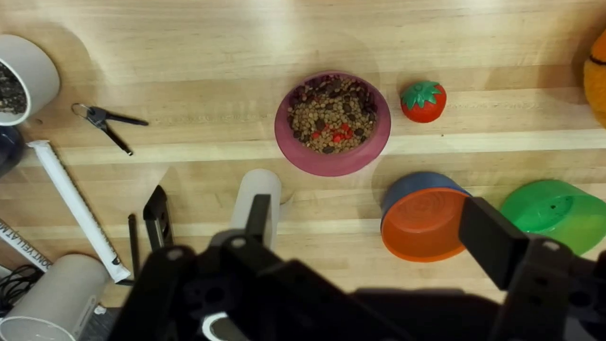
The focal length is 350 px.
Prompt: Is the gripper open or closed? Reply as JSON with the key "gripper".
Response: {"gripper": "open"}

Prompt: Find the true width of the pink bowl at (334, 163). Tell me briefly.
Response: The pink bowl at (334, 163): about 11.9 cm.

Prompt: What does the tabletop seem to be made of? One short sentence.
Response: It seems to be made of light-colored wood.

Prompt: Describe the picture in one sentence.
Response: A black gripper is over a light wooden table holding a pinkish bowl of small mixed grains or beads, a red strawberry-like object, colorful cups, keys and other small items.

